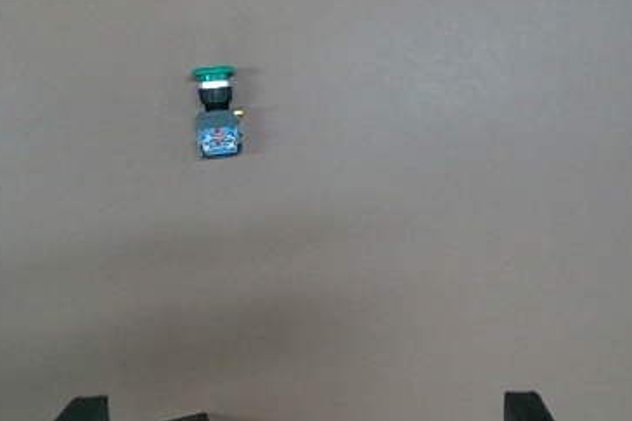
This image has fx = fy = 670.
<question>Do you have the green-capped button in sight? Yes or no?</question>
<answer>yes</answer>
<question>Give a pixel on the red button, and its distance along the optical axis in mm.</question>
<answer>no red button in view</answer>
